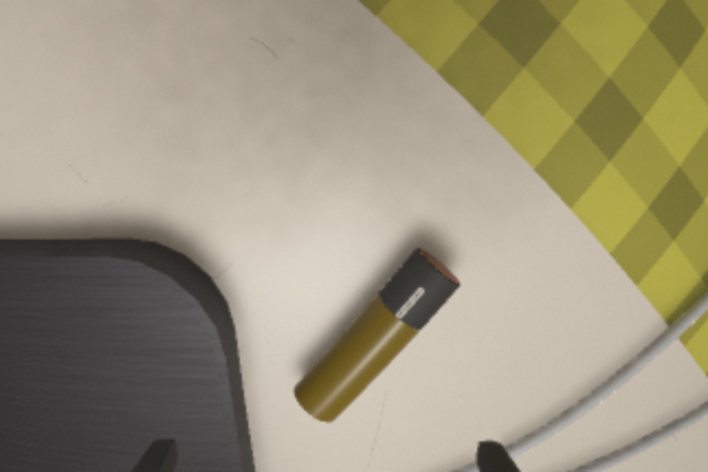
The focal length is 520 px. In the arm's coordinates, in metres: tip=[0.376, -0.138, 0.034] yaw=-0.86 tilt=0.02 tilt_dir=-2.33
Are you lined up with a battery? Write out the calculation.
Battery: at (377, 336)
Where the gripper would land: (327, 298)
Error right in the picture ~ 0.012 m
Error up in the picture ~ -0.004 m
Picture right, in the arm's axes = (cos(yaw), sin(yaw)) = (cos(-0.86), sin(-0.86)) = (0.652, -0.758)
Picture up, in the arm's axes = (-sin(yaw), cos(yaw)) = (0.758, 0.652)
Move = error right * picture right + error up * picture up = 0.012 * (0.652, -0.758) + (-0.004) * (0.758, 0.652) = (0.005, -0.012) m
Goal = tip + move = (0.376, -0.138) + (0.005, -0.012) = (0.381, -0.150) m
Distance to move = sqrt(0.005**2 + (-0.012)**2) = 0.013 m
Lined up (within 0.02 m)? 0.013 < 0.02, so yes
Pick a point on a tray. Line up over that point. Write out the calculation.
Tray: at (16, 394)
Where the gripper would land: (327, 298)
Error right in the picture ~ -0.099 m
Error up in the picture ~ -0.039 m
Picture right, in the arm's axes = (cos(yaw), sin(yaw)) = (cos(-0.86), sin(-0.86)) = (0.652, -0.758)
Picture up, in the arm's axes = (-sin(yaw), cos(yaw)) = (0.758, 0.652)
Move = error right * picture right + error up * picture up = -0.099 * (0.652, -0.758) + (-0.039) * (0.758, 0.652) = (-0.094, 0.050) m
Goal = tip + move = (0.376, -0.138) + (-0.094, 0.050) = (0.282, -0.088) m
Distance to move = sqrt((-0.094)**2 + 0.050**2) = 0.106 m
Already lined up (within 0.02 m)? 0.106 >= 0.02, so no
